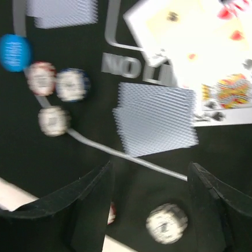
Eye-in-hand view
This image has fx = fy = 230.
- How far is the blue-backed card at x=155, y=118 in front of your fingers, counting only the gripper's forward direction? Report lengths in cm.
- Approximately 10.1 cm.
- Is the poker chip at x=166, y=223 less than 31 cm from the gripper's fingertips?
- yes
- Is the target, the blue disc at x=14, y=52, left or right of where the fingers are?
- Left.
- distance from camera to the blue disc at x=14, y=52? Report lengths in cm.
- 31.7 cm from the camera.
- What side-to-side motion aligns the claw with the blue-backed card at x=155, y=118? Report lengths in cm.
- 0.3 cm right, approximately.
